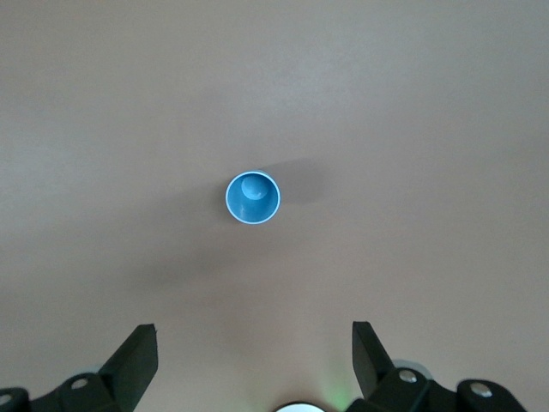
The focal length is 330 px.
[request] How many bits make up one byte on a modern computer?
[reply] Eight bits
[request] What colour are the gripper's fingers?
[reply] Black
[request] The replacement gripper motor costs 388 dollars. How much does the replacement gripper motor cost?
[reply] 388 dollars
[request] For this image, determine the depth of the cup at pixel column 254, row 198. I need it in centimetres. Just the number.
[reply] 58
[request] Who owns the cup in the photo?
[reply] Can't tell from the photo.
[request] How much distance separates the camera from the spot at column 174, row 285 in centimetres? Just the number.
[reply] 62
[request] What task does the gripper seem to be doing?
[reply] It seems to be approaching a cup, perhaps to pick it up.
